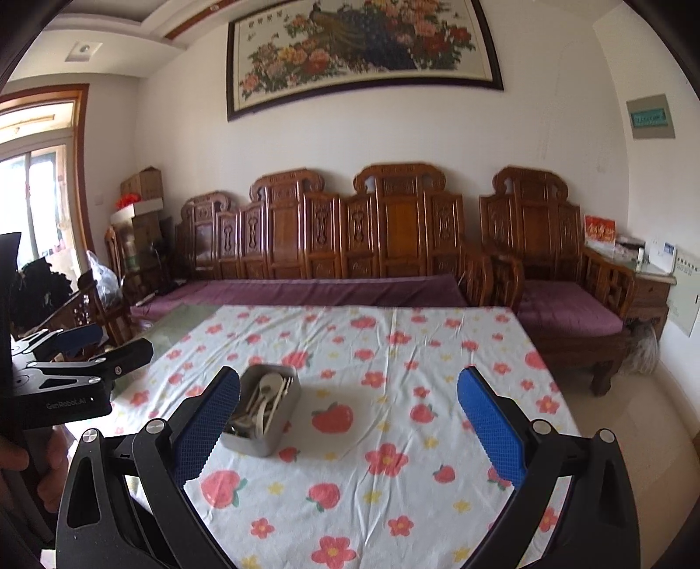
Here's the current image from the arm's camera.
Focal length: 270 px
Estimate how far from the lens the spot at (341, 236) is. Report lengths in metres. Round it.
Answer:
1.5 metres.
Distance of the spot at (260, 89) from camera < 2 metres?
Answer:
Yes.
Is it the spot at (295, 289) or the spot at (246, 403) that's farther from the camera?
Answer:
The spot at (295, 289).
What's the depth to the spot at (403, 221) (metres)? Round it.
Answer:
1.4 metres.
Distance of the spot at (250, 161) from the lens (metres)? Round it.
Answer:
1.6 metres.
